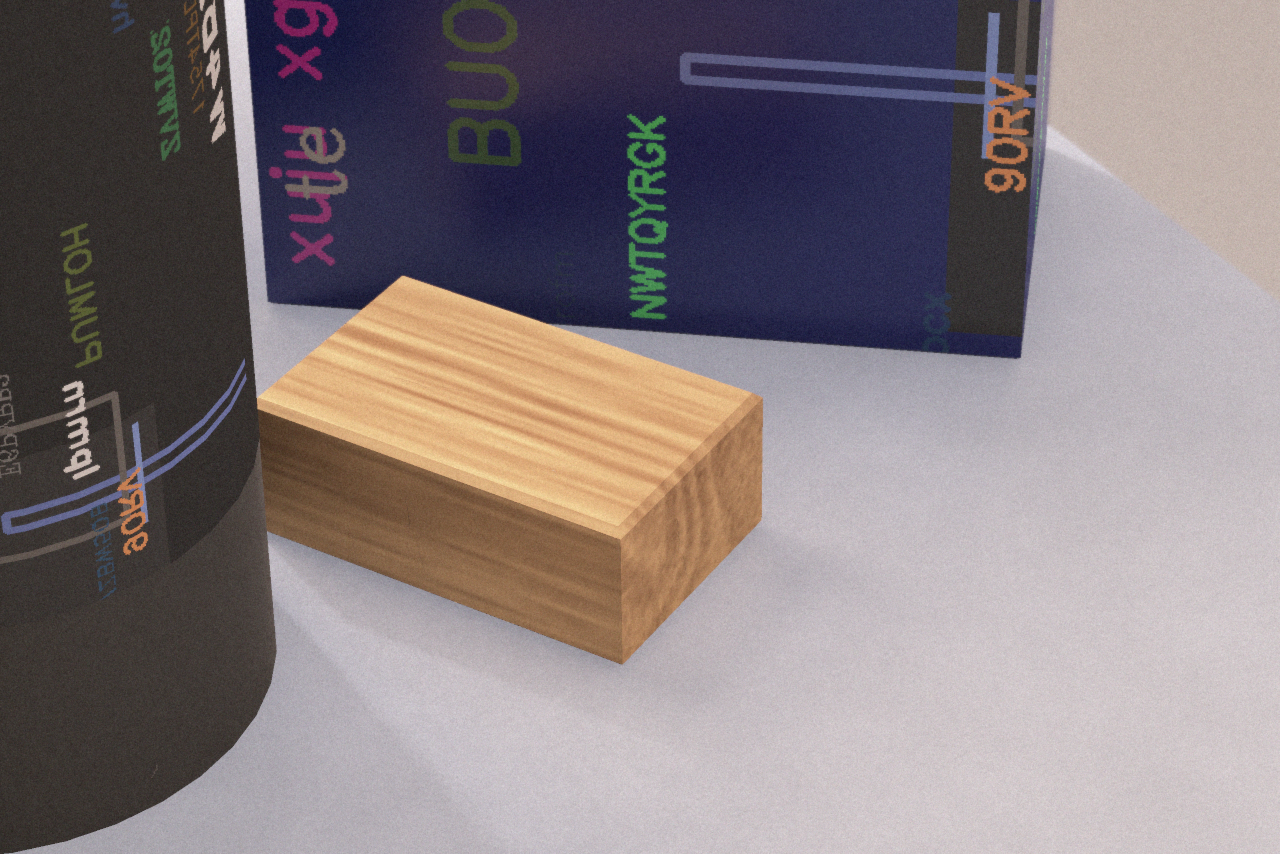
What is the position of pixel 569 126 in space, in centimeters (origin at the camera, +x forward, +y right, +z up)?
(63.2, -1.2, 4.9)

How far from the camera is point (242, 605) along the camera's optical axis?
55.9 centimetres

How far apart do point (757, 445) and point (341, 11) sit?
10.0cm

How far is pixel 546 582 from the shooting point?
1.899 ft

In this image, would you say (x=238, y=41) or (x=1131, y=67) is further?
(x=1131, y=67)

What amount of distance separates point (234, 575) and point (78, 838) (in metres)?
0.043

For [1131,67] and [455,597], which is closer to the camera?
[455,597]

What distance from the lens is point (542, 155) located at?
63.6cm

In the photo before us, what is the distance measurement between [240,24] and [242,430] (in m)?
0.210

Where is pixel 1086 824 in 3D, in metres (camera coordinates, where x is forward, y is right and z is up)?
(0.551, 0.064, -0.057)

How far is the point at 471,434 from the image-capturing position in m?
0.585

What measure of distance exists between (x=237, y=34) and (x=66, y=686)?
23.1 centimetres

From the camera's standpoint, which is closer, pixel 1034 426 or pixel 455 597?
pixel 455 597

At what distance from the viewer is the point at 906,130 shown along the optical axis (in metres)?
0.623

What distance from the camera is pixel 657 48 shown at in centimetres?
62.1

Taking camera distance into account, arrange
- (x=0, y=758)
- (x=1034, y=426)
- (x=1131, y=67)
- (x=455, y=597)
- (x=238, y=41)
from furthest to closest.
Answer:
(x=1131, y=67) > (x=238, y=41) > (x=1034, y=426) > (x=455, y=597) > (x=0, y=758)

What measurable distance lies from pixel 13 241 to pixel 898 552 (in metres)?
0.169

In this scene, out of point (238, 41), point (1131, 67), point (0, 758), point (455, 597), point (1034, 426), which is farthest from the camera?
point (1131, 67)

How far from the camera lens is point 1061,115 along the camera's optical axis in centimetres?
248.3

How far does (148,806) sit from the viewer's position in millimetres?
555

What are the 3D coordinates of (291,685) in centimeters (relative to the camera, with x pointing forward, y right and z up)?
(57.8, -5.2, -3.9)

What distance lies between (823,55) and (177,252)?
0.466 feet

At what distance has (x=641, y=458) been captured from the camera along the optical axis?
1.903 feet
